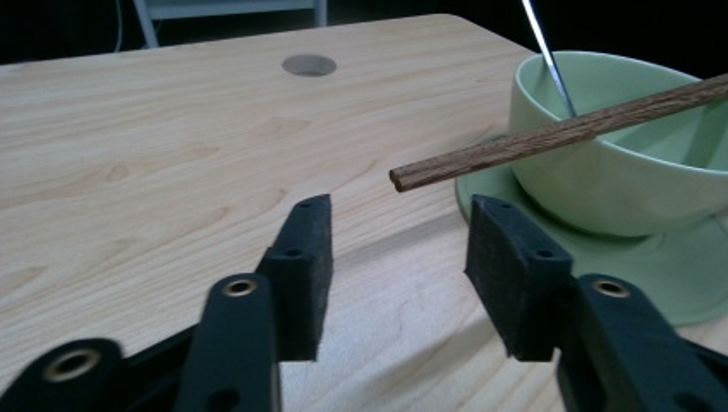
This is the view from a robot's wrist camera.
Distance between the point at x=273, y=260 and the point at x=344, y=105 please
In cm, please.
The distance is about 24.1 cm.
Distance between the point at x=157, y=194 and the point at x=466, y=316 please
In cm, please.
The distance is about 17.5 cm.
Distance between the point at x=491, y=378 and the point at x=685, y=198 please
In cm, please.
The distance is about 10.9 cm.
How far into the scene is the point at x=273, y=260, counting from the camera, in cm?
7.1 cm from the camera.
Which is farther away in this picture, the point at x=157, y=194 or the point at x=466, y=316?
Looks like the point at x=157, y=194.
